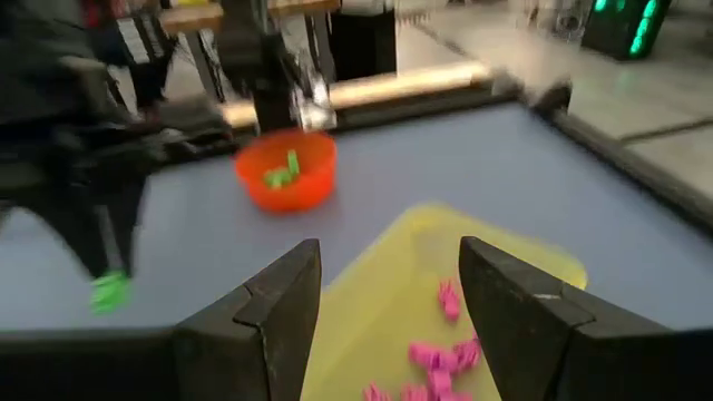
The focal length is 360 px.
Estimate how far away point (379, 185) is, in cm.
42.0
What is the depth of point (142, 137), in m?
0.215
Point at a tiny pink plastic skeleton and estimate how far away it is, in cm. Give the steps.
Position in the image: (449, 299)
Opposite edges: (441, 282), (457, 319)
Size in the image = √((457 - 441)² + (319 - 282)²) = 40 px
Physical size ≈ 3.1 cm
Distance from the camera = focal length · physical size / size in the image = 360 · 3.1 / 40 = 27.9 cm
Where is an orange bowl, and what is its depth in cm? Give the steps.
Position in the image: (261, 157)
Opposite edges: (236, 170), (334, 170)
Size in the image = 334 - 236 = 98 px
Physical size ≈ 11.5 cm
Distance from the camera = focal length · physical size / size in the image = 360 · 11.5 / 98 = 42.2 cm
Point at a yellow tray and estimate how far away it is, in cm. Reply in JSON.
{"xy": [380, 310], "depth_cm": 28.5}
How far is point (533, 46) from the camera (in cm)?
323.9
